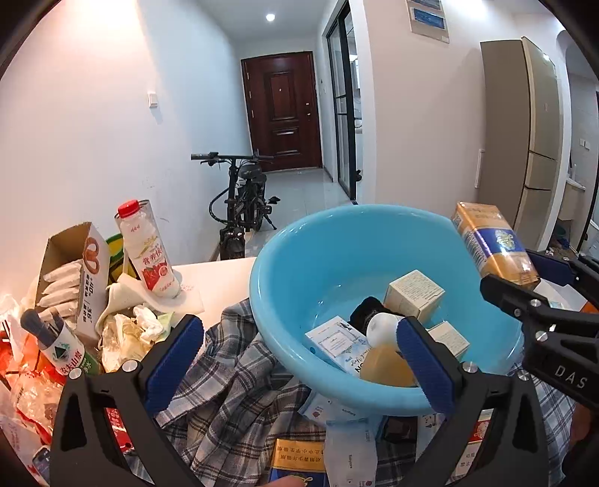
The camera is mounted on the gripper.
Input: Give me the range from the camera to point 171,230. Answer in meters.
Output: Point 171,230 is at a depth of 1.17 metres.
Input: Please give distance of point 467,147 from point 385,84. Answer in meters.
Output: The Euclidean distance from point 467,147 to point 385,84 measures 0.80 metres.
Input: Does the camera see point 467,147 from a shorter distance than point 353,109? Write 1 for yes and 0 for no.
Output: 1
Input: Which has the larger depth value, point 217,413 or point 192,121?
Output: As for point 217,413 and point 192,121, the farther away is point 192,121.
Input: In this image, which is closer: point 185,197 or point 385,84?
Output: Of the two, point 185,197 and point 385,84, the one nearest the camera is point 385,84.
